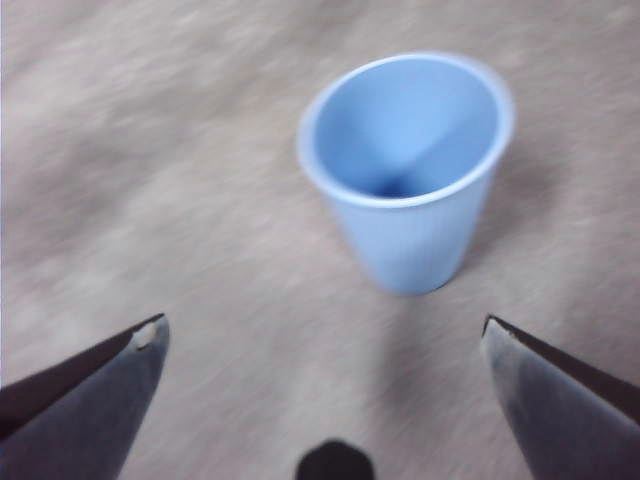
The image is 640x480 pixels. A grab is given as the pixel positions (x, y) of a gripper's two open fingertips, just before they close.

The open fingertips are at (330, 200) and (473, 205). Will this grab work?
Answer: No

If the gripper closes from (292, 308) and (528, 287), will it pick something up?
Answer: No

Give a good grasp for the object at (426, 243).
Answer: [[311, 179], [510, 155]]

